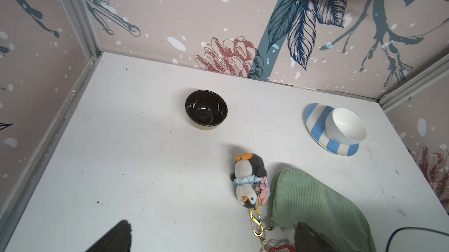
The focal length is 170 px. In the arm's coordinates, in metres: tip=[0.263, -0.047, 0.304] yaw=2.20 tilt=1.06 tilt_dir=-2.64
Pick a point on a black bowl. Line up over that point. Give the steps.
Black bowl: at (206, 108)
Spot straight below the gripper: (181, 245)
Error right in the picture ≈ 0.035 m
Error up in the picture ≈ 0.313 m
Picture right, in the arm's axes = (cos(yaw), sin(yaw)) = (cos(2.20), sin(2.20)) = (-0.589, 0.808)
Picture up, in the arm's axes = (-sin(yaw), cos(yaw)) = (-0.808, -0.589)
Move = error right × picture right + error up × picture up = 0.035 × (-0.589, 0.808) + 0.313 × (-0.808, -0.589) = (-0.274, -0.156) m
Target = tip + move = (0.263, -0.047) + (-0.274, -0.156) = (-0.011, -0.203) m
Length of the move = √((-0.274)² + (-0.156)²) = 0.315 m
Lined up already (within 0.02 m)? 0.315 ≥ 0.02, so no
